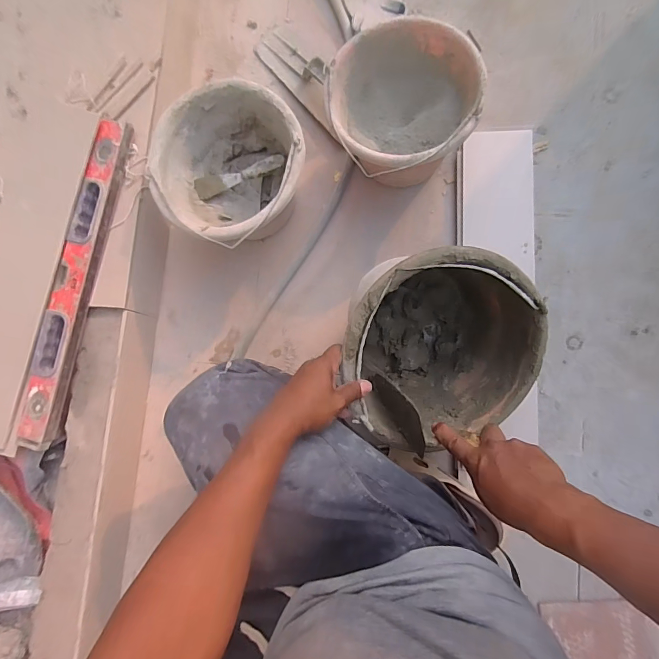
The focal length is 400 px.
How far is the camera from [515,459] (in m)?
0.38

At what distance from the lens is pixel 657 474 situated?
61.5cm

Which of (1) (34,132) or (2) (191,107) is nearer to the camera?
(2) (191,107)

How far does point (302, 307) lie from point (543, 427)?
479 mm

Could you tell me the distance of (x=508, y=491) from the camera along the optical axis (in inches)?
14.00

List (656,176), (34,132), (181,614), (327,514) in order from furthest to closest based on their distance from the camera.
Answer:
(34,132) → (656,176) → (327,514) → (181,614)

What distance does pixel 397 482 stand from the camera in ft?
1.44

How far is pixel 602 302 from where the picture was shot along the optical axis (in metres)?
0.65

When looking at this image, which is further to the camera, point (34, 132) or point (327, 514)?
point (34, 132)

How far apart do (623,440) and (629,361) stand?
134 millimetres

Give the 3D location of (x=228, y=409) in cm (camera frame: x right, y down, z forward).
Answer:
(-11.7, 9.5, 47.0)

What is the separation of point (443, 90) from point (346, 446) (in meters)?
0.59

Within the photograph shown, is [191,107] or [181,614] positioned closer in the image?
[181,614]

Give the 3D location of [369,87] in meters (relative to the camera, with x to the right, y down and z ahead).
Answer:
(0.071, -0.412, 0.687)

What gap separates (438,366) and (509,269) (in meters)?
0.23

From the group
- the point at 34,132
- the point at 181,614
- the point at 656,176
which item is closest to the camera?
the point at 181,614

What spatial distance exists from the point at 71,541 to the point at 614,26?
4.275 ft

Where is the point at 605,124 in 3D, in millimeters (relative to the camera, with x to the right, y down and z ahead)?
(482, -356, 676)

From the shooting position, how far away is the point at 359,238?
73.1 cm

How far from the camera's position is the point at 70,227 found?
2.310 ft

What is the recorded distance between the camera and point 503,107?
72.8cm

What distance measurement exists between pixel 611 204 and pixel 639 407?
13.68 inches

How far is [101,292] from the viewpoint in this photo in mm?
719
